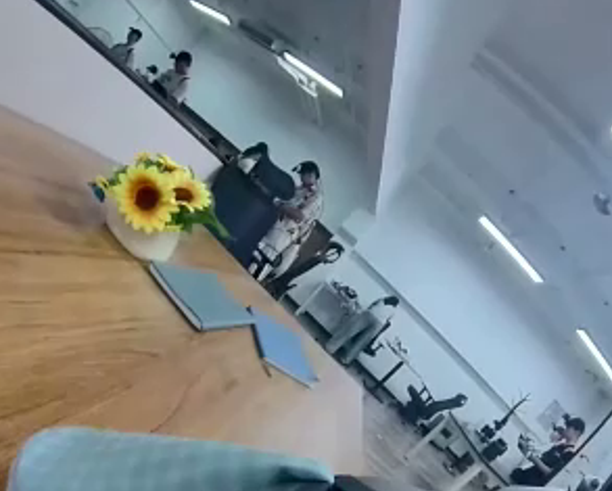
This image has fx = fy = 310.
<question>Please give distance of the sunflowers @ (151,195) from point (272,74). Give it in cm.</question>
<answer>Around 581.0cm.</answer>
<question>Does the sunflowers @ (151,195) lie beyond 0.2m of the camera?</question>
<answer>Yes.</answer>
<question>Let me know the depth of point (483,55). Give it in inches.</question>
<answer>Around 102.7in.</answer>
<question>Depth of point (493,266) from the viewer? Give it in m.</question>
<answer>Around 4.619m.</answer>
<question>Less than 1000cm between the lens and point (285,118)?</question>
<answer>Yes.</answer>
